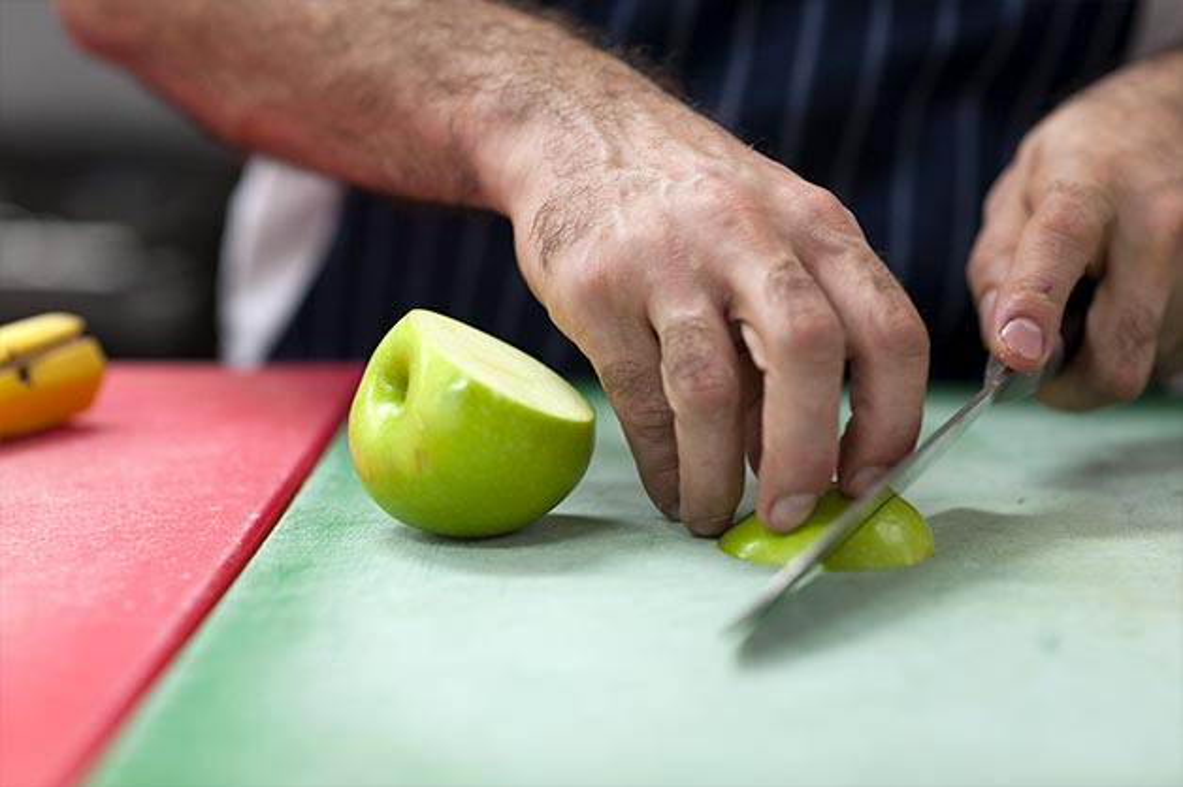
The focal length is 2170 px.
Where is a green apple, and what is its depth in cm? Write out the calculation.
Pixel: (466, 430)
Endpoints: (358, 386), (583, 475)
Size in the image = √((583 − 358)² + (475 − 386)²) = 242 px
True size ≈ 7.3 cm
Distance from the camera = focal length × true size ÷ size in the image = 2170 × 7.3 ÷ 242 = 65.5 cm
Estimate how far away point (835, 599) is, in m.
0.607
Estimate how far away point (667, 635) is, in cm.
57.7
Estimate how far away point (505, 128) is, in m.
0.774
